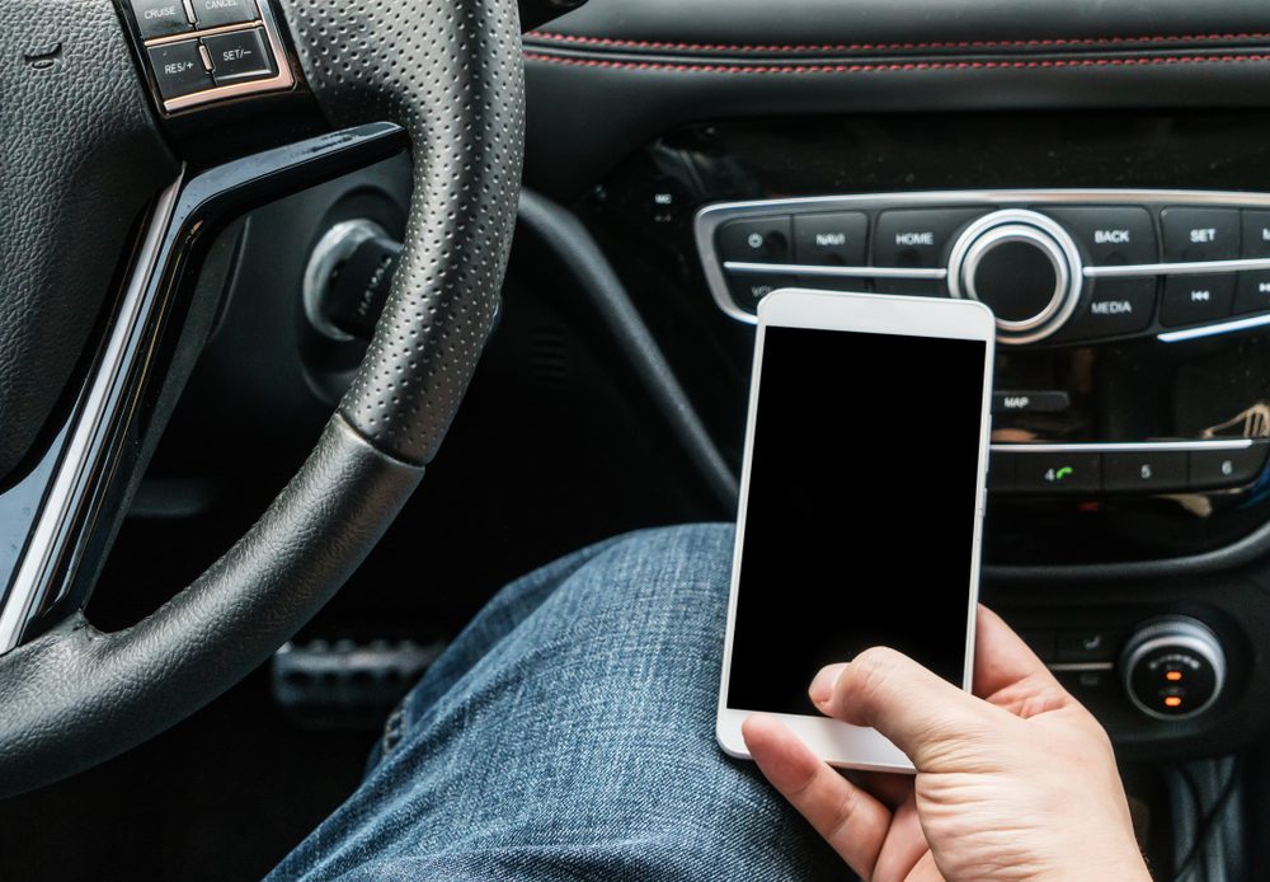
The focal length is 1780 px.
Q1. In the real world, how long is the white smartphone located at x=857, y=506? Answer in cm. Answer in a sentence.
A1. That's around 13.8 cm.

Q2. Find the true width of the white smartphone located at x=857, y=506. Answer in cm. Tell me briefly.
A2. About 7.3 cm, judging by the image.

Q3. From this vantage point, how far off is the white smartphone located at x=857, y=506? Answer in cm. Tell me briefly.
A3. About 54.1 cm from the camera.

